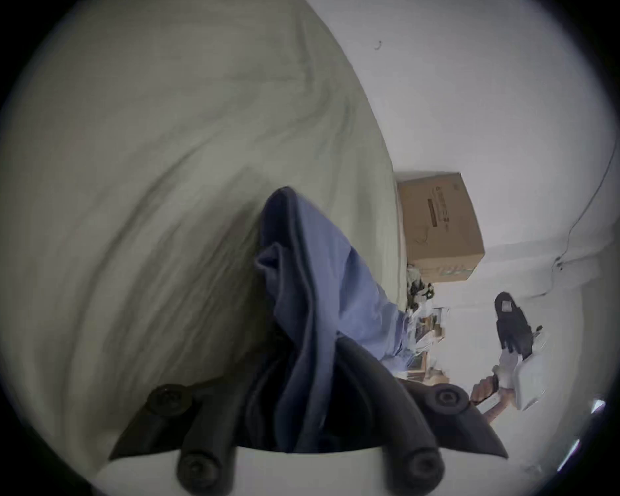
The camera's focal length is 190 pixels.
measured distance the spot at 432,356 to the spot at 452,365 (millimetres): 415
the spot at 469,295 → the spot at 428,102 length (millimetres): 3165
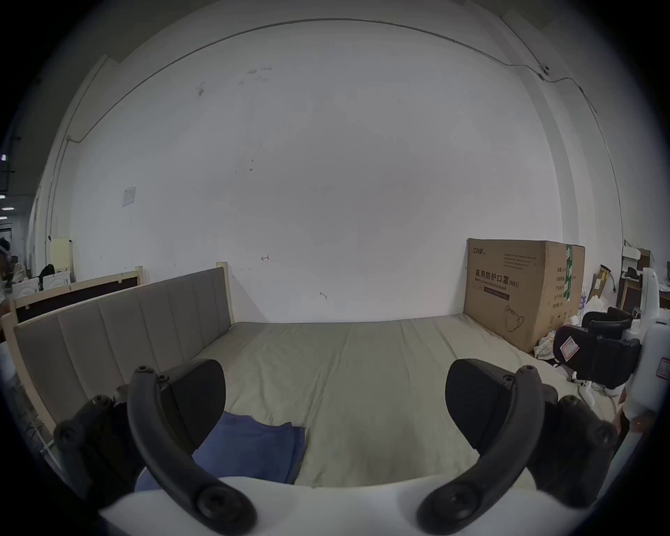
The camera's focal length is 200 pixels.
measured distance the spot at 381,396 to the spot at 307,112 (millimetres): 1466
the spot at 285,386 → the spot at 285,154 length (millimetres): 1153
